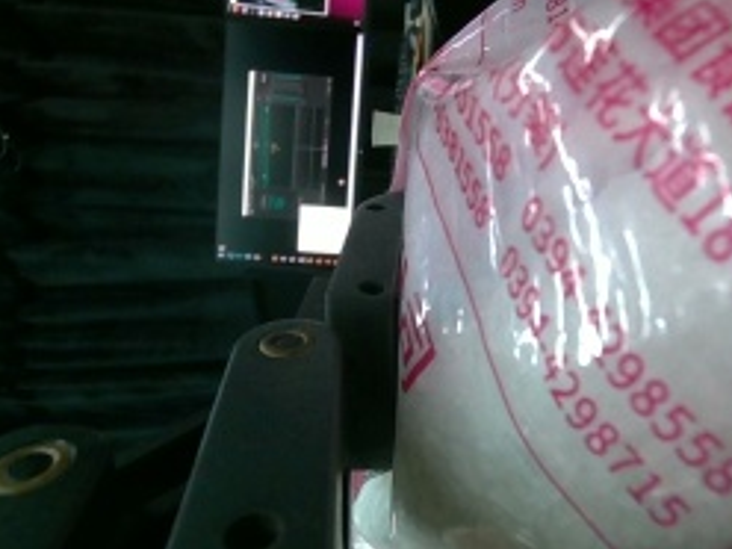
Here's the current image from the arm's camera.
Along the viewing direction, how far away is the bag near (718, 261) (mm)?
I'd say 54 mm.
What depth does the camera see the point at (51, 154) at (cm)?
255.8 cm from the camera.
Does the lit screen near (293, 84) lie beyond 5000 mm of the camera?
No.
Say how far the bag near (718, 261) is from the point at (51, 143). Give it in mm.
Approximately 2807 mm.
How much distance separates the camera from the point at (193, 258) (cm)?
Approximately 257.0 cm.
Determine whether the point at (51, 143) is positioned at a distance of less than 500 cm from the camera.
Yes.
